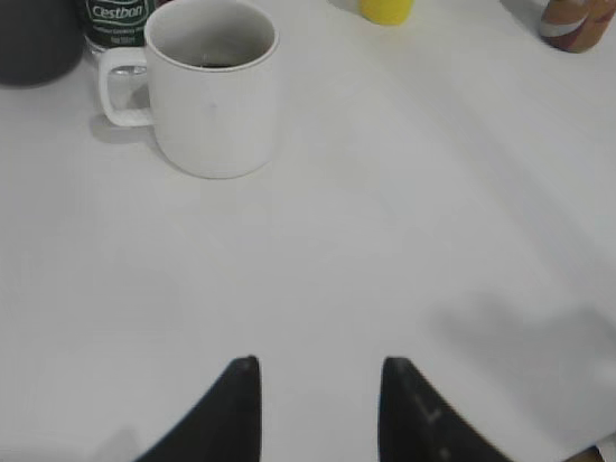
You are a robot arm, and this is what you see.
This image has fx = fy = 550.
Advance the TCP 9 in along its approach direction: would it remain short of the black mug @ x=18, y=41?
Yes
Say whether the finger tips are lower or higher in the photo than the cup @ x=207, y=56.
Lower
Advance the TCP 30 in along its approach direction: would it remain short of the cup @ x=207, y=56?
No
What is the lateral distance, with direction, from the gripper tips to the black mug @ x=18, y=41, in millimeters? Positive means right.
-206
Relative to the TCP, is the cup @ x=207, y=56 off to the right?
No
